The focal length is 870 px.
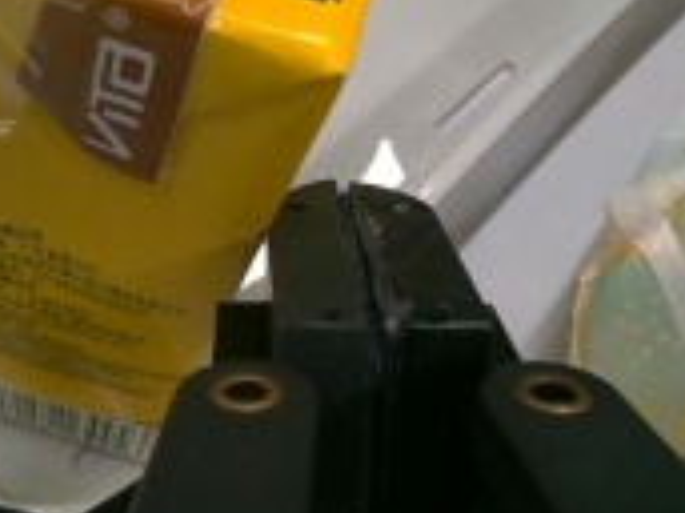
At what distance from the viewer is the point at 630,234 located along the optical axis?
0.156 m

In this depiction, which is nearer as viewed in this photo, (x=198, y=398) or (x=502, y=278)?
(x=198, y=398)

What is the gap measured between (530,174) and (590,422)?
0.154 meters

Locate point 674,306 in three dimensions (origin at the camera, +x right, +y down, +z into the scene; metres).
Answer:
(0.056, 0.008, 0.154)

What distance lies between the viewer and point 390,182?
203mm

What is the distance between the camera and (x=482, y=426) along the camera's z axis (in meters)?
0.073

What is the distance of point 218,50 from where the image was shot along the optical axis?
70mm

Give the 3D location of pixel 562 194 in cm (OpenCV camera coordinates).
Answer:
(5.3, -1.5, 21.8)

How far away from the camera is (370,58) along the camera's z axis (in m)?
0.219

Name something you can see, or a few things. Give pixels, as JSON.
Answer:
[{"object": "yellow Vita lemon tea carton", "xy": [110, 82]}]

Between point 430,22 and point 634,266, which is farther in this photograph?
point 430,22

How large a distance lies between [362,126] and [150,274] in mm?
127

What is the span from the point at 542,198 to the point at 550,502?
0.160 metres

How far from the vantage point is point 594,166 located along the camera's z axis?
0.226 m

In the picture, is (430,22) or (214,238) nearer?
(214,238)

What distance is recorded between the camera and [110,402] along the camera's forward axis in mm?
124

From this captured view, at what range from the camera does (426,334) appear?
79 millimetres

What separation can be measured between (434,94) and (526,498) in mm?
165
